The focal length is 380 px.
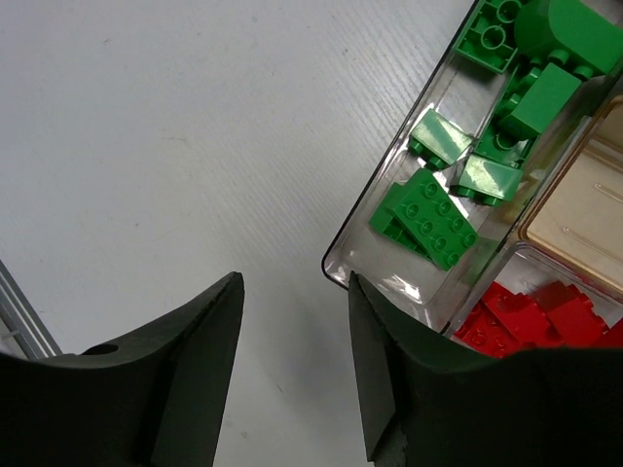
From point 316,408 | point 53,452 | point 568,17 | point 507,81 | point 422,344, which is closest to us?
point 53,452

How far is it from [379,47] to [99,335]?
318 millimetres

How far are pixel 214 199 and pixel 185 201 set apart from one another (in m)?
0.025

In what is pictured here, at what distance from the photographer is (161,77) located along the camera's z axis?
0.943ft

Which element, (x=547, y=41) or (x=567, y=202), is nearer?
(x=547, y=41)

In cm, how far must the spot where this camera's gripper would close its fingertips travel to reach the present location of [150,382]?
8.9

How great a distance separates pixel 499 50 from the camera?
0.222m

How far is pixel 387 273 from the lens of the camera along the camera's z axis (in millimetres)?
269

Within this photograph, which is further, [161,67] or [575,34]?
[161,67]

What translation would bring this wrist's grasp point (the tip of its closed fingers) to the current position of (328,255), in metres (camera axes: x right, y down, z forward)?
(0.018, -0.005, 0.126)

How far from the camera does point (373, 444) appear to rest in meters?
0.093

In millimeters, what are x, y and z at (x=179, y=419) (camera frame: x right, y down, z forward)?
(-27, 37, 78)

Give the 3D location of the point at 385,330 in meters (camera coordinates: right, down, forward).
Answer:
(0.017, 0.021, 0.088)

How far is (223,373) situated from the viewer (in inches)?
4.62

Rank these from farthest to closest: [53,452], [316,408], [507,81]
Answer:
1. [316,408]
2. [507,81]
3. [53,452]

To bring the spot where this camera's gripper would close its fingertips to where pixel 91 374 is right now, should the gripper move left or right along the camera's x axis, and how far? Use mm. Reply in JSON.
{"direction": "left", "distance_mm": 21}

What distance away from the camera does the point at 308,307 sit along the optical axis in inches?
11.16

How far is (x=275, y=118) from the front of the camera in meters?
0.273

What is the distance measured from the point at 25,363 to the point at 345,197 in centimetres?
23.9

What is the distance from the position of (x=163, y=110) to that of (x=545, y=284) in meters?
0.299

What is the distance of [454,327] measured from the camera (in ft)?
0.662

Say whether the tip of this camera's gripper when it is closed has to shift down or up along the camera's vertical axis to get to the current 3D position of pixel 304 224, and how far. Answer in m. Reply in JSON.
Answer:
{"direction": "up", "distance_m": 0.027}

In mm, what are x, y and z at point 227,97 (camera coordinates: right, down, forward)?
(-62, -104, 279)

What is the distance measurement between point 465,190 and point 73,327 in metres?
0.334

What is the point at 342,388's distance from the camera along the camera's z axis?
0.285 m

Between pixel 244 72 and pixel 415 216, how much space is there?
162 mm

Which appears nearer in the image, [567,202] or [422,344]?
[422,344]
